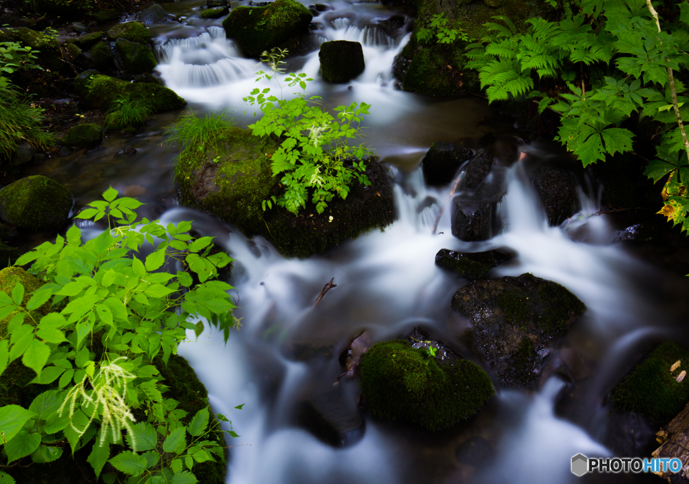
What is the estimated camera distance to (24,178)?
4711 mm

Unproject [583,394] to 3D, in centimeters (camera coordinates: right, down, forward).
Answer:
(215, 137, 323)

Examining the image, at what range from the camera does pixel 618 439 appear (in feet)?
9.59

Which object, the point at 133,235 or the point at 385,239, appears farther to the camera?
the point at 385,239

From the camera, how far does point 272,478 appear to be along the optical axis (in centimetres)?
291

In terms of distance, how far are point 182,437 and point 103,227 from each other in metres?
3.91

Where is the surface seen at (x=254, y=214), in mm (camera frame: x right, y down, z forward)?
(-1037, -318, 4152)

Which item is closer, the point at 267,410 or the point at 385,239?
the point at 267,410

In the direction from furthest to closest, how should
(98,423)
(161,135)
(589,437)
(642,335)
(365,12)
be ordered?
(365,12), (161,135), (642,335), (589,437), (98,423)

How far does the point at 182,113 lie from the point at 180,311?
179 inches

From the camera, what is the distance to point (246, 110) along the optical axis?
664cm

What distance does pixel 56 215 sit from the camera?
14.6ft

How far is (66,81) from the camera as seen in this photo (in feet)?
23.5

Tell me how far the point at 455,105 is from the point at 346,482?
6.13 m

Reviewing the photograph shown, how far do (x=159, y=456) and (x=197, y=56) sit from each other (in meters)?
8.74

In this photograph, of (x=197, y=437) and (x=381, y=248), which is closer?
(x=197, y=437)

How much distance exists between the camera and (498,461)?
9.61 feet

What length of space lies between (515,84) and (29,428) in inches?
209

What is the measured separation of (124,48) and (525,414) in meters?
9.69

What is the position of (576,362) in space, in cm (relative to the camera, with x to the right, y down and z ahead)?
(219, 113, 339)

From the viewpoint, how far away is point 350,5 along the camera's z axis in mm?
9516

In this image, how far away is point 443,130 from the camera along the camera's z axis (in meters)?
5.98

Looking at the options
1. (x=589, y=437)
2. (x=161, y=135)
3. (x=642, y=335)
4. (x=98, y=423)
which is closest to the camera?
(x=98, y=423)
